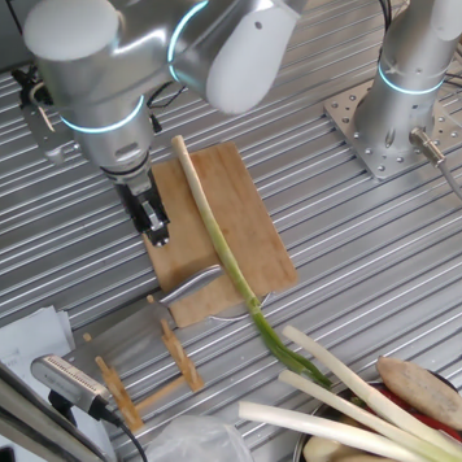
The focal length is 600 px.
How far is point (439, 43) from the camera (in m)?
0.983
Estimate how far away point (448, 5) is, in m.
0.895
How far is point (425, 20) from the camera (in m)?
0.949
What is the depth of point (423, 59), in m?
1.014
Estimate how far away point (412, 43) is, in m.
0.998
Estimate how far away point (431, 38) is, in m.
0.973
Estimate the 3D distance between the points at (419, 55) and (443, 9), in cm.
11.3
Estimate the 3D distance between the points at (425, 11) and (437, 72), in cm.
14.4
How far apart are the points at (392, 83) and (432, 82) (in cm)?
7.1
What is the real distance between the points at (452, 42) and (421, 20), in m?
0.078
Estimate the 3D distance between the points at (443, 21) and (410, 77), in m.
0.139
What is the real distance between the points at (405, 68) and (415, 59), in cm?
2.9
